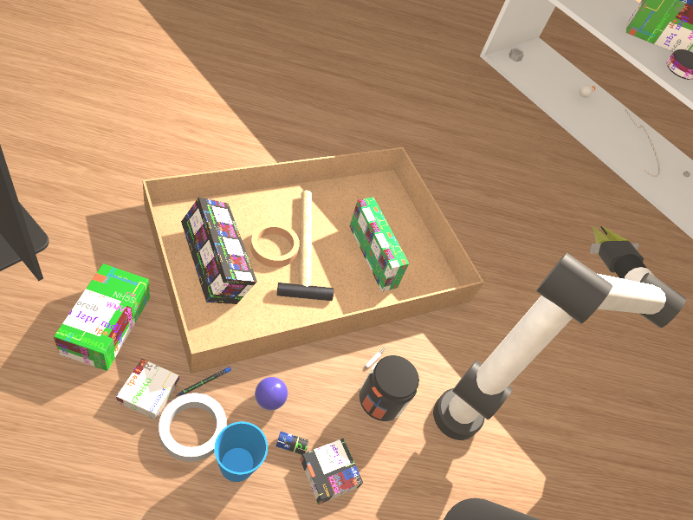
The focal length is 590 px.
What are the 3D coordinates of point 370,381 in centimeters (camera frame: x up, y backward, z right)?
(-20.9, -101.6, 4.1)

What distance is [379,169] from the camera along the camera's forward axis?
144.0 cm

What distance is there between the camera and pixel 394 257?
117.8 centimetres

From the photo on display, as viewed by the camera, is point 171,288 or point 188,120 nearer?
point 171,288

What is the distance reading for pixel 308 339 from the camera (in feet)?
3.647

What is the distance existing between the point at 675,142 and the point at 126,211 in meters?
1.611

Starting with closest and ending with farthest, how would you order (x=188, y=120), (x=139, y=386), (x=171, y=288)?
(x=139, y=386)
(x=171, y=288)
(x=188, y=120)

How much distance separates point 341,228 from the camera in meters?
1.313

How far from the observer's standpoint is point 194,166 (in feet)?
4.357

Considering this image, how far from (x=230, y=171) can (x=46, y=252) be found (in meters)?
0.389

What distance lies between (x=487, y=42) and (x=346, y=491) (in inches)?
56.06

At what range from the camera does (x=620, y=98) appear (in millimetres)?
1907

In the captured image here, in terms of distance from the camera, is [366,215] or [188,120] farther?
[188,120]

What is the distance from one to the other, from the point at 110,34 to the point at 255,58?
37.4 centimetres

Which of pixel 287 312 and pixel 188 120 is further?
pixel 188 120

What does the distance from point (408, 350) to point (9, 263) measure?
76.2cm

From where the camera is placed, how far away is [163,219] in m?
1.219

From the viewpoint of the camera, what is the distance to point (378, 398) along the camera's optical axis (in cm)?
100.6

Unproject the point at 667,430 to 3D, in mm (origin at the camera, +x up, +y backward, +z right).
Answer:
(-343, -1191, 647)

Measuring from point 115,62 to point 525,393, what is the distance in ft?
4.059

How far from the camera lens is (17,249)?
0.918m

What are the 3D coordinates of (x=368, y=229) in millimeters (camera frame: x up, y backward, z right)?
(64, -1229, 46)

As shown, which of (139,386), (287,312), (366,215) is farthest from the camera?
(366,215)
